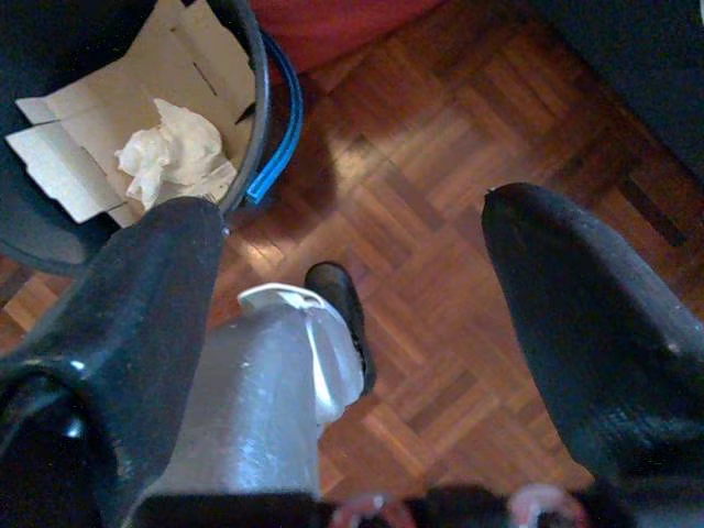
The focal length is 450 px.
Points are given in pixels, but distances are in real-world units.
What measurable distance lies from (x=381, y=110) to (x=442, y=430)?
18.09 inches

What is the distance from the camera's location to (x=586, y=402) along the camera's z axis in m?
0.07

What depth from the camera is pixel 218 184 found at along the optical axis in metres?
0.47

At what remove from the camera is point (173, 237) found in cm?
7.4

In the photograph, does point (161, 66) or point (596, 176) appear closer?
point (161, 66)

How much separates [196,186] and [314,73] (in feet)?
0.79

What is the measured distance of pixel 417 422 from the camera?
2.088 ft

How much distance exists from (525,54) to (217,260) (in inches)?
24.27

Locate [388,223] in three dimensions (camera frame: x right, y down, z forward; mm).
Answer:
(57, -51, 614)

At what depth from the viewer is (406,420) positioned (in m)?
0.64

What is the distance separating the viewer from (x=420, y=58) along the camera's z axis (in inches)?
23.11

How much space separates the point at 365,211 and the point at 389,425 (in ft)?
1.01

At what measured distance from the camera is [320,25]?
464mm

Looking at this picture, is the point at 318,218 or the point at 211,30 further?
the point at 318,218

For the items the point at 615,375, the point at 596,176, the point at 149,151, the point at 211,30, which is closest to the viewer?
the point at 615,375

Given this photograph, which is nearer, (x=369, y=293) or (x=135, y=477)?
(x=135, y=477)

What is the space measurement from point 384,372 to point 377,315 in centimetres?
8.4

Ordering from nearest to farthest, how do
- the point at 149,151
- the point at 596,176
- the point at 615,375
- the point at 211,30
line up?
the point at 615,375, the point at 211,30, the point at 149,151, the point at 596,176

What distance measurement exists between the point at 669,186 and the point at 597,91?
16.1cm

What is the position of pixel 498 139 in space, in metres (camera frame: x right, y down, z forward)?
(0.205, -0.165, 0.594)

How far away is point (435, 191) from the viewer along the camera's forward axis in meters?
0.61

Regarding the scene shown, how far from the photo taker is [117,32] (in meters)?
0.44

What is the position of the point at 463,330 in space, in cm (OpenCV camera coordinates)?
(16.3, 9.8, 62.1)
